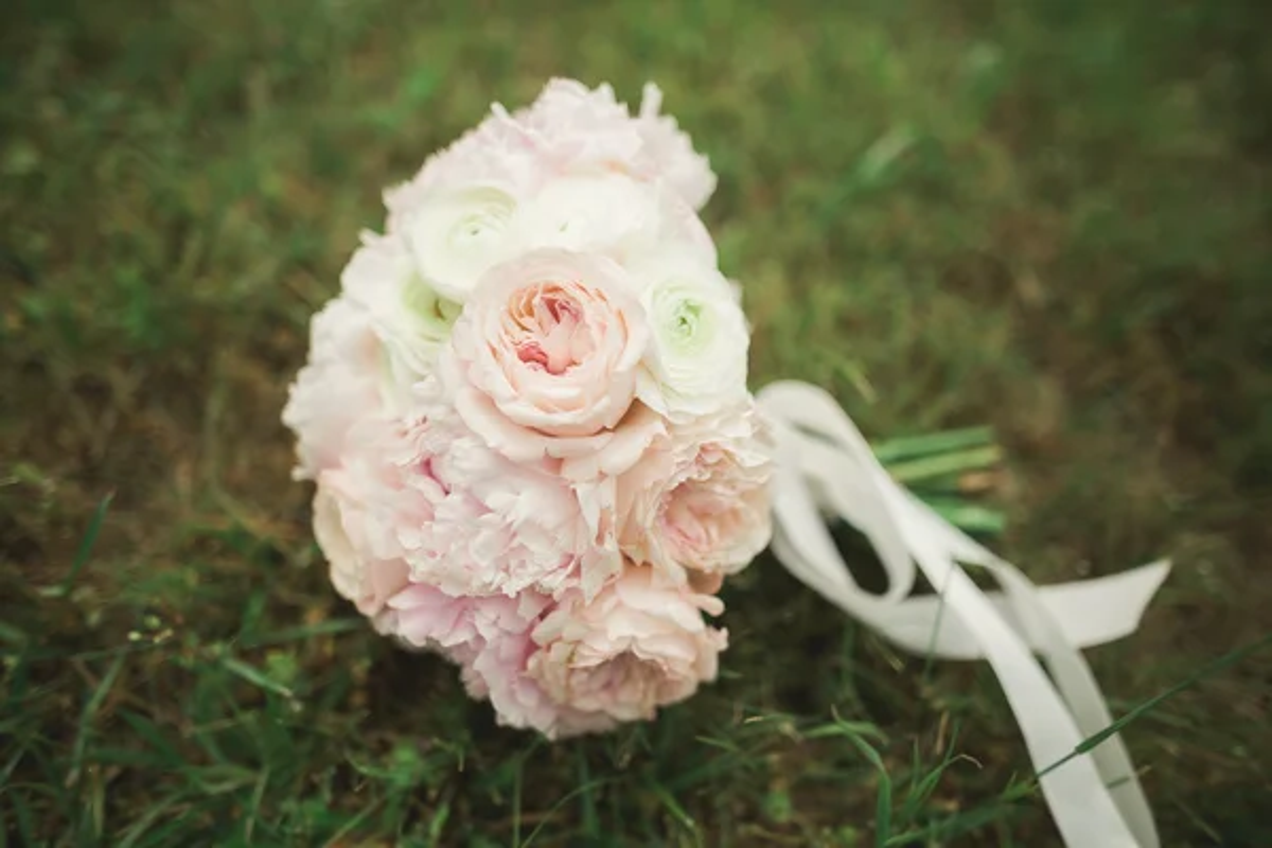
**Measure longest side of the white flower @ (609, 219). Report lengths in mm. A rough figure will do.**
about 68 millimetres

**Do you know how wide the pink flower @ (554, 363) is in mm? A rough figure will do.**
about 77 millimetres

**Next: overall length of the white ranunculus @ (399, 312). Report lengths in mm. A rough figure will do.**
about 63 millimetres

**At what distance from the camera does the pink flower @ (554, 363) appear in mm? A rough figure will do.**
about 537 millimetres

